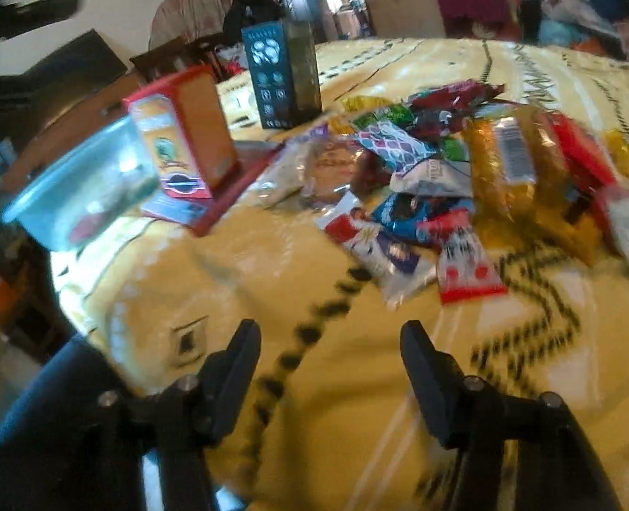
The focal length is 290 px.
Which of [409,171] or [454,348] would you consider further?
[409,171]

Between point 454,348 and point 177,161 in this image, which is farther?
point 177,161

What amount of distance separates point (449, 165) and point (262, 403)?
0.197 meters

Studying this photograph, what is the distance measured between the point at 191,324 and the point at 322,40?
310.4 cm

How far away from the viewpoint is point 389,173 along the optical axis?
0.237 meters

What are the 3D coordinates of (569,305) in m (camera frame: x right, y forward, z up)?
(0.155, 0.121, -0.030)

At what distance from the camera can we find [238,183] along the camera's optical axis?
304mm

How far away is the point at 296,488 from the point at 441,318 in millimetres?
122

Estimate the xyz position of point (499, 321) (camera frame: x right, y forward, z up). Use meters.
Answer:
(0.105, 0.135, -0.038)

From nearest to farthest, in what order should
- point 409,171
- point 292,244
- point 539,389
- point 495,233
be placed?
1. point 539,389
2. point 495,233
3. point 409,171
4. point 292,244

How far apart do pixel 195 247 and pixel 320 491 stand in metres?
0.225

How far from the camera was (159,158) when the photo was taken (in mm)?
266

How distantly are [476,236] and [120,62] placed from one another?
184.9cm

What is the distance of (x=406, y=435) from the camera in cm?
11.2

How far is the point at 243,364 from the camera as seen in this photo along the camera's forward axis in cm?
9.0

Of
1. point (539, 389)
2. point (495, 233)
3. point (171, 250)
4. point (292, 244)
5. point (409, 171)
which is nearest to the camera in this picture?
point (539, 389)

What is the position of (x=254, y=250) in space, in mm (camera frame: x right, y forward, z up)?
(-50, 233, 4)

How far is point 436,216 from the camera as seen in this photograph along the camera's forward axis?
0.592 ft

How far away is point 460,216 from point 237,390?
0.560ft

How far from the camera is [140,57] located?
48.36 inches

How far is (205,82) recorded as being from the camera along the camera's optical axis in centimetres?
23.8

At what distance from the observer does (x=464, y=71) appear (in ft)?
1.667

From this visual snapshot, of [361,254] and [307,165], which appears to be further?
[307,165]
